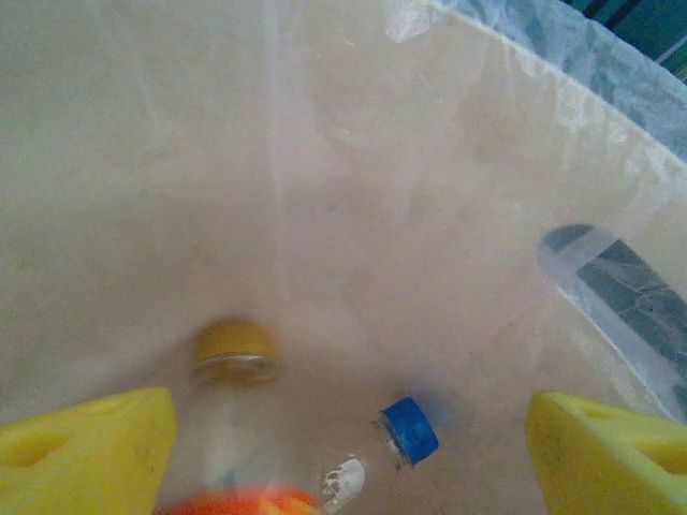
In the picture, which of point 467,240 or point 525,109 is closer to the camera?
point 525,109

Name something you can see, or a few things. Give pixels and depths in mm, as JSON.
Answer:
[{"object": "blue-capped bottle", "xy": [408, 427], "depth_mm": 211}]

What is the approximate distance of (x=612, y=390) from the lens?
0.157 metres

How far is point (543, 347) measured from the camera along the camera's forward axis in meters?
0.168

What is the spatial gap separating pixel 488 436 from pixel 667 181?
13.7 cm

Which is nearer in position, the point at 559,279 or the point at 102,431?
the point at 102,431

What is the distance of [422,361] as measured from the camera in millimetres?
201

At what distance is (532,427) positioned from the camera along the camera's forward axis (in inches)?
3.55

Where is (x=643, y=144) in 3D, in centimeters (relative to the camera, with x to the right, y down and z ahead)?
(8.2, -3.1, 11.3)

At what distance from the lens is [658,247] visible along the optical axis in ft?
0.419

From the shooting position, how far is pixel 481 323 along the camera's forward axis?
175mm

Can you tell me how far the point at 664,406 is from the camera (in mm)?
147

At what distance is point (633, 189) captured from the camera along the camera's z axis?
0.121m

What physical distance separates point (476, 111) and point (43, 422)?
11.7 cm

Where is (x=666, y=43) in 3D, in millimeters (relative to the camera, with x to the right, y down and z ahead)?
(337, -223, 433)

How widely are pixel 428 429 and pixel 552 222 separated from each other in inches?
5.02

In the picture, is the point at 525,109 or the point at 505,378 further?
the point at 505,378

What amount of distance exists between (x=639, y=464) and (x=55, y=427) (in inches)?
3.69
